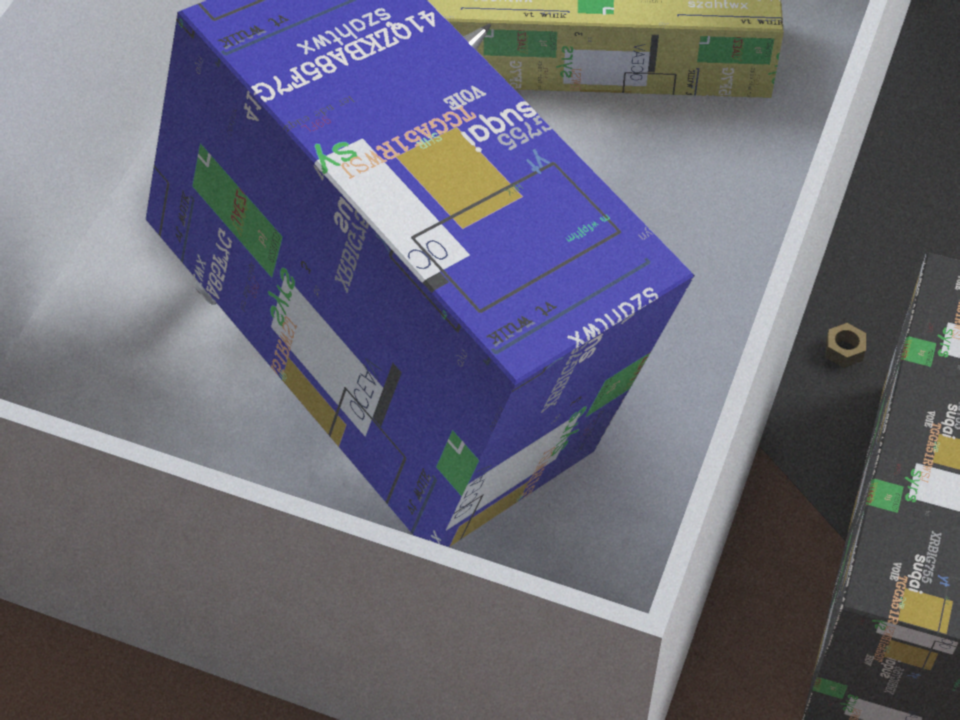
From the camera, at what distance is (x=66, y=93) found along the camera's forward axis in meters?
0.606

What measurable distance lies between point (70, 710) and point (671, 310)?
0.223 metres

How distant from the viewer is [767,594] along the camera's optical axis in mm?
569

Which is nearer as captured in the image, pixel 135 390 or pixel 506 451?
pixel 506 451

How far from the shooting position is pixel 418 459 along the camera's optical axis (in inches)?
19.43

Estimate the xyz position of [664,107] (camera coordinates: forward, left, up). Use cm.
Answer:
(68.8, -7.1, 9.8)

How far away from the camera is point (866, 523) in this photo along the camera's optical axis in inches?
19.59

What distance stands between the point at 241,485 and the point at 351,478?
140 millimetres

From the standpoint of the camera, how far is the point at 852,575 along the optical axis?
48.8 cm

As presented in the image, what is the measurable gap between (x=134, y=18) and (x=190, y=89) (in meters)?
0.155

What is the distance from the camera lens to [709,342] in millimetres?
623

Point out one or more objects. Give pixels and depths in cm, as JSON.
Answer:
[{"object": "nut", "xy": [849, 337], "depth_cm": 62.4}]

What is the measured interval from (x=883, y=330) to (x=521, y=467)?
0.186 metres

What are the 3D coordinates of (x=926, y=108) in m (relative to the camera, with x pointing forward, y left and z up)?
(0.692, -0.174, 0.098)

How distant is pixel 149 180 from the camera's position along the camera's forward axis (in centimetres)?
66.7

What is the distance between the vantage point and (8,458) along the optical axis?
48.3cm

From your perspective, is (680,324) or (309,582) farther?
(680,324)
